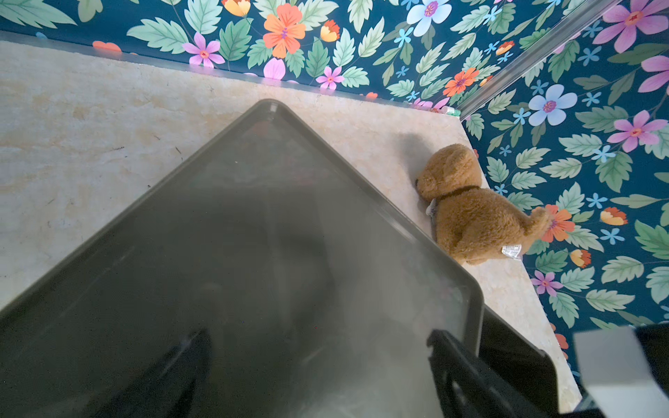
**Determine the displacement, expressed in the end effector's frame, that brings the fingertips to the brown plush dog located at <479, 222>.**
27.1 cm right, 11.1 cm down, 28.8 cm forward

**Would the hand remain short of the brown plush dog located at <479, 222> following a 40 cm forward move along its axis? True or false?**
false

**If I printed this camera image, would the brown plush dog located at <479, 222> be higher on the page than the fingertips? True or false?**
true

